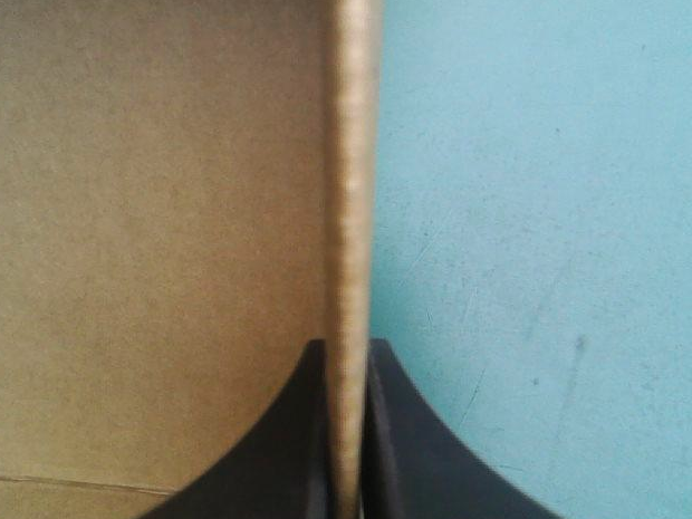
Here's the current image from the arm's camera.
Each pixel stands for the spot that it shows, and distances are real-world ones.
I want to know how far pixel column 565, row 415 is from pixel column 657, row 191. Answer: 6.3 in
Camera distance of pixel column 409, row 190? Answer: 15.2 in
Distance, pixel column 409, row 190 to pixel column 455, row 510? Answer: 13.1 in
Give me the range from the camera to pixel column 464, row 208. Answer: 15.0 in
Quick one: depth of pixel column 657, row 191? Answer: 14.5 in
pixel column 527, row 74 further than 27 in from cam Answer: no
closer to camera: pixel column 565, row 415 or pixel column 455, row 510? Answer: pixel column 455, row 510
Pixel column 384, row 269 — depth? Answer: 14.9 in
